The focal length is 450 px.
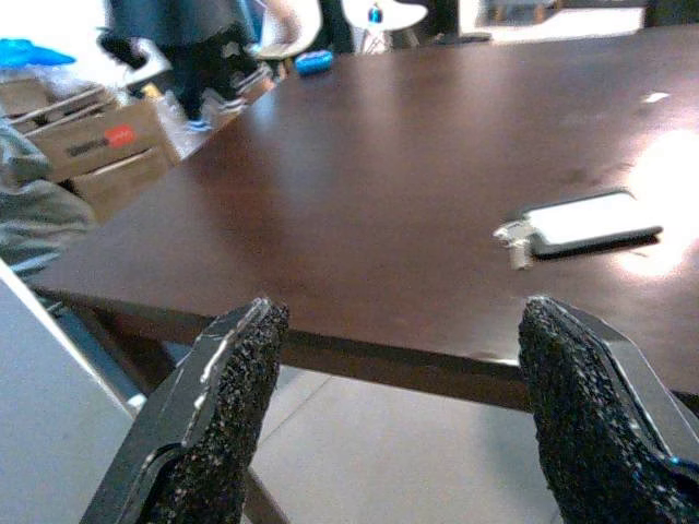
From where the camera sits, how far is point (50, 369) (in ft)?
1.235

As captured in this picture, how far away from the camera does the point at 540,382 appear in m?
0.097

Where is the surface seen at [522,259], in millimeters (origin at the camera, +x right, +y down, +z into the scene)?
(116, -1, 304)

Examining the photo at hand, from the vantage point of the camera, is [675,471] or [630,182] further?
[630,182]

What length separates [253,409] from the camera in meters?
0.088

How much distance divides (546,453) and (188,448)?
7.1 centimetres

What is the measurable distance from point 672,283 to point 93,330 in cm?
46.1

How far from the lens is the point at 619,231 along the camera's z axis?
0.306 meters

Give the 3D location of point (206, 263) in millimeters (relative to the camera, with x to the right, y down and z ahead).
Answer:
(-123, 2, 374)

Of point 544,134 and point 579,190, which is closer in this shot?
point 579,190

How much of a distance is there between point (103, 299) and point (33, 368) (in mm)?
81

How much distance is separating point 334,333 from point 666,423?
0.230 metres

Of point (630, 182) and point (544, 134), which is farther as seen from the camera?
point (544, 134)

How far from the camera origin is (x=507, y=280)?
11.43 inches

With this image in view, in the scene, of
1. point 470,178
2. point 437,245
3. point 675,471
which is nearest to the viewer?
point 675,471

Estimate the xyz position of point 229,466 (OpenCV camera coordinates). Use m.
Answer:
(-0.021, 0.035, 0.075)

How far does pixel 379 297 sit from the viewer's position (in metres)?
0.302

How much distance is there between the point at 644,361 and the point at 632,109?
0.485m

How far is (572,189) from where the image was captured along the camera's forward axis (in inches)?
14.17

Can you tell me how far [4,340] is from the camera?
13.75 inches

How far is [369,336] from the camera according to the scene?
0.916 ft

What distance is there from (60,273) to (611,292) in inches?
17.83

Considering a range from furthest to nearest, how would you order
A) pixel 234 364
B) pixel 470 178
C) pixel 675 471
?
pixel 470 178 → pixel 234 364 → pixel 675 471
